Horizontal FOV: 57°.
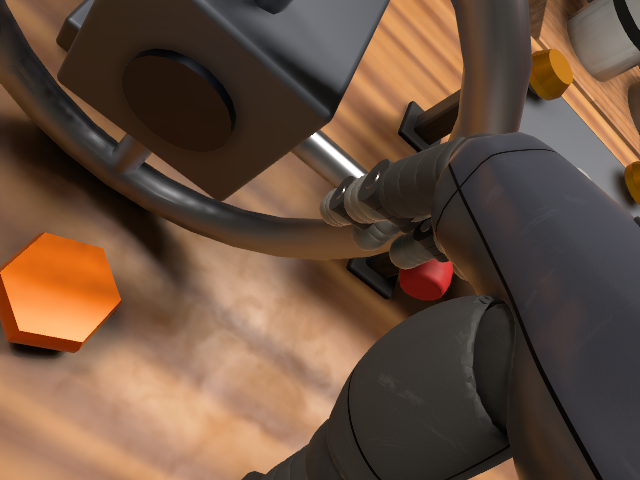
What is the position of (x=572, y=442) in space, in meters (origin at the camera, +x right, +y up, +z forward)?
(0.032, -0.026, 0.074)

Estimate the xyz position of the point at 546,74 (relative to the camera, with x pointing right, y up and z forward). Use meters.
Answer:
(0.184, 0.135, 0.479)

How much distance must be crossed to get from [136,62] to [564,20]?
9.600ft

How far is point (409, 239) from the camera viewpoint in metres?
0.23

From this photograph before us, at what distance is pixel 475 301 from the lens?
4.03 inches

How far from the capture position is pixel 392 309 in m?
0.51

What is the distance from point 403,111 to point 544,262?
1.735ft

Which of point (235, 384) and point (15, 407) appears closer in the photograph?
point (15, 407)

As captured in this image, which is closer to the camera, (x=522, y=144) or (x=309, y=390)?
(x=522, y=144)

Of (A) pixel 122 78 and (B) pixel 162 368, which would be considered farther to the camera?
(B) pixel 162 368

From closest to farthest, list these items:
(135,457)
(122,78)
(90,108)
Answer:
(122,78) → (135,457) → (90,108)

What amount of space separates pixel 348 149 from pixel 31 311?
31.3cm

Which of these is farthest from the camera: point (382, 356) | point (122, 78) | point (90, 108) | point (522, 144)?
point (90, 108)

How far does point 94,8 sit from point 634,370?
0.23 metres

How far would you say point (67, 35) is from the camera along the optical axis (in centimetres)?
38.3

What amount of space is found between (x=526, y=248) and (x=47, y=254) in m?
0.29

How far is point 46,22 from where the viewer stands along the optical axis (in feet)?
1.30

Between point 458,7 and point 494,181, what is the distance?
0.11 metres

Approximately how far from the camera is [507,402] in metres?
0.09

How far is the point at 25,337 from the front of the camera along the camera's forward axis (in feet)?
1.01

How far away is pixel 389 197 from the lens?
0.17 m

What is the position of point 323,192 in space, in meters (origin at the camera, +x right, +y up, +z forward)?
(0.003, 0.040, 0.502)

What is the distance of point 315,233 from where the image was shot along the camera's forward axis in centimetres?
34.8
